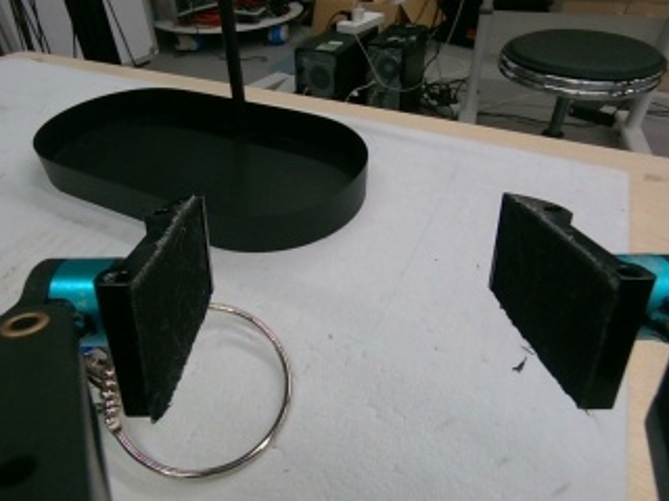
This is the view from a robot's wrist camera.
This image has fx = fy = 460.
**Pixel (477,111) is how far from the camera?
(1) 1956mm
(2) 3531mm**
1

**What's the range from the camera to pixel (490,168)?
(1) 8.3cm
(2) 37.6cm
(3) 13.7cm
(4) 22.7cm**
2

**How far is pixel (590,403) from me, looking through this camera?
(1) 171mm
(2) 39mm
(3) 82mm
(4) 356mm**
3

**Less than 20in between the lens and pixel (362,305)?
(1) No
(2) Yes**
2

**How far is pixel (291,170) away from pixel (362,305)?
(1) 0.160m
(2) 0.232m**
1

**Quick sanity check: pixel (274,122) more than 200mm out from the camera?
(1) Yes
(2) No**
1

